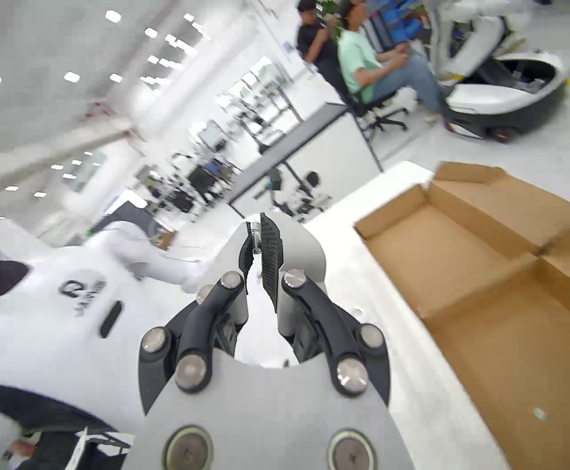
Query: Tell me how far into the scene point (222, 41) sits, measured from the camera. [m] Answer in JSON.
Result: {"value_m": 4.867}
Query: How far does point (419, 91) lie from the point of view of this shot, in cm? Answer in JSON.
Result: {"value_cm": 178.9}
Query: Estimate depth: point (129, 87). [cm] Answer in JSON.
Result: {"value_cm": 534.8}
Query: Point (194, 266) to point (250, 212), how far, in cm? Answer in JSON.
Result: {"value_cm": 48.4}
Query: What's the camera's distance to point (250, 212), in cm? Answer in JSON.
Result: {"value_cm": 111.3}
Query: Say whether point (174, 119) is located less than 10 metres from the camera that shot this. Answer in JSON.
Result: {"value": true}
